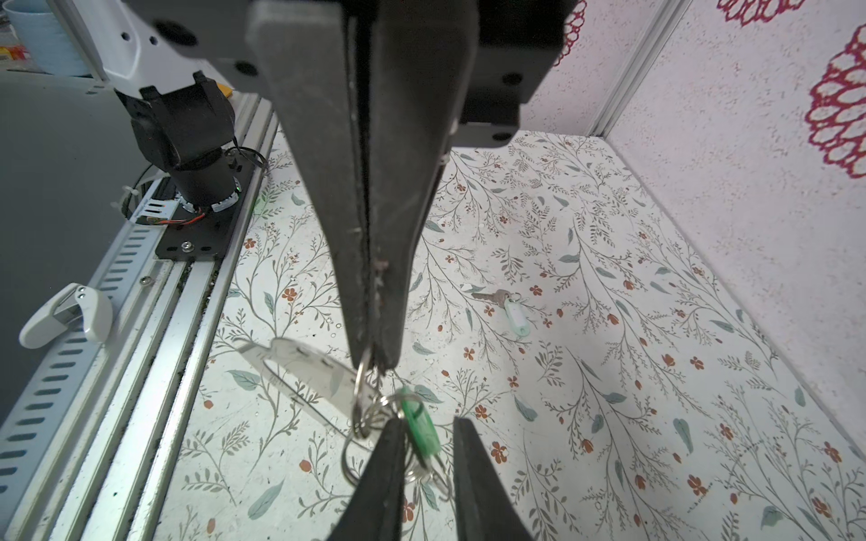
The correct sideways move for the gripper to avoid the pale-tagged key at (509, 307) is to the left.
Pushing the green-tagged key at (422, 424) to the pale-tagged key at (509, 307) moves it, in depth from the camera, farther
